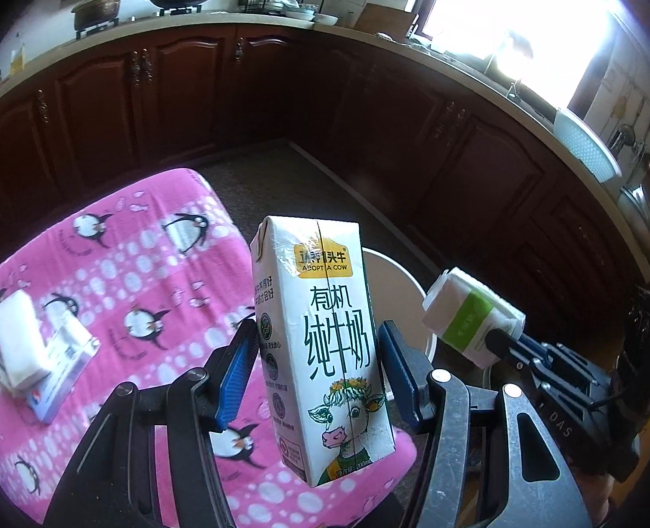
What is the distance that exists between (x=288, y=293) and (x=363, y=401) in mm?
54

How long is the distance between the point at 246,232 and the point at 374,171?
627mm

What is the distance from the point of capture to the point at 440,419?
0.190 ft

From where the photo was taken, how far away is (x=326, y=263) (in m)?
0.105

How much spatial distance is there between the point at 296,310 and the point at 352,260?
35 mm

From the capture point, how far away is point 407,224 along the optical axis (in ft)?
3.639

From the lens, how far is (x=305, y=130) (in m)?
1.288

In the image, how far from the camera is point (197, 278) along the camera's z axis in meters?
0.252

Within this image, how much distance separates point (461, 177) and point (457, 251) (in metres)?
0.308

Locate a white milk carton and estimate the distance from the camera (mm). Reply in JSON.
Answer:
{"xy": [322, 347], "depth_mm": 94}

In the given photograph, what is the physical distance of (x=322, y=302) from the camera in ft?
0.326

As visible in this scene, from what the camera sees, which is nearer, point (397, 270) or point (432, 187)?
point (397, 270)

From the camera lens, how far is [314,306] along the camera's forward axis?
0.319ft

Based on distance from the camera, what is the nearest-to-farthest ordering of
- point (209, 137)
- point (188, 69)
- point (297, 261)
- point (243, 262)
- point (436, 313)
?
point (297, 261)
point (436, 313)
point (243, 262)
point (188, 69)
point (209, 137)

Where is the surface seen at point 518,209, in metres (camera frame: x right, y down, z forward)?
(0.667, -0.188, 0.688)

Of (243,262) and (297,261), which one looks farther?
(243,262)

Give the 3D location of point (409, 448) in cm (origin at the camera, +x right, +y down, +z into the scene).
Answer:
(8.9, 19.2, 20.8)

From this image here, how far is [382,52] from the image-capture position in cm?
75.0
